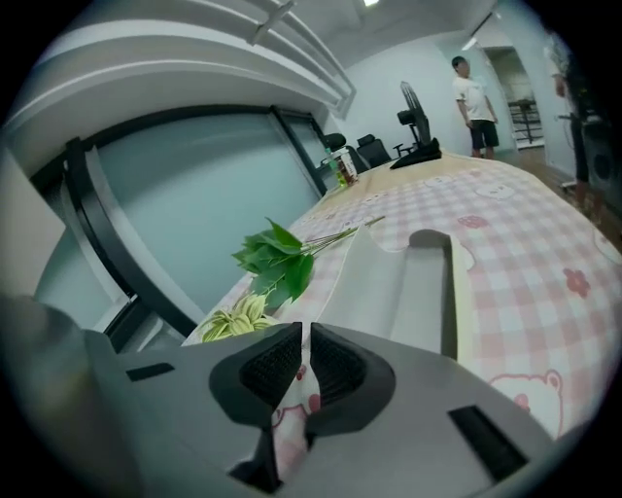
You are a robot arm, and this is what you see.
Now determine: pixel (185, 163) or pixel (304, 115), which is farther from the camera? Pixel (304, 115).
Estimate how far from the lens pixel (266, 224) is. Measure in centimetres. Approximately 104.8 centimetres.
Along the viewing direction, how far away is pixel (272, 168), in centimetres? Approximately 116.3 centimetres.
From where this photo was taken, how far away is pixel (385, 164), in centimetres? Approximately 79.2 centimetres.
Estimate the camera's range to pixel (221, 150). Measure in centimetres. Approximately 81.5 centimetres.
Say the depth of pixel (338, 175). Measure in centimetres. Approximately 83.5 centimetres.
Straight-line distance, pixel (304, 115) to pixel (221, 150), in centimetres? Approximately 146.9 centimetres.
